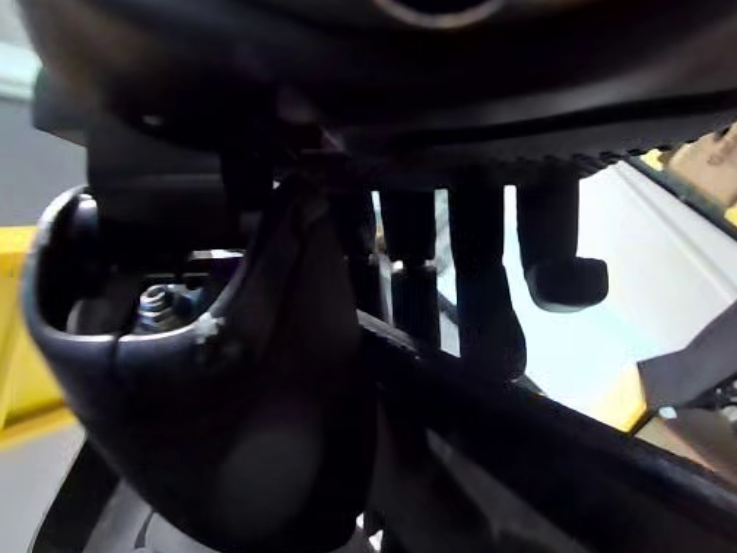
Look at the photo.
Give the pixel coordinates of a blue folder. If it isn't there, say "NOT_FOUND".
NOT_FOUND

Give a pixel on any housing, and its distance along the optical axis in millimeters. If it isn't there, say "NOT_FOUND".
(620, 488), 54 mm

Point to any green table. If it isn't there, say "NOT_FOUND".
NOT_FOUND

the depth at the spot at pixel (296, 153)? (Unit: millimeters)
63 mm

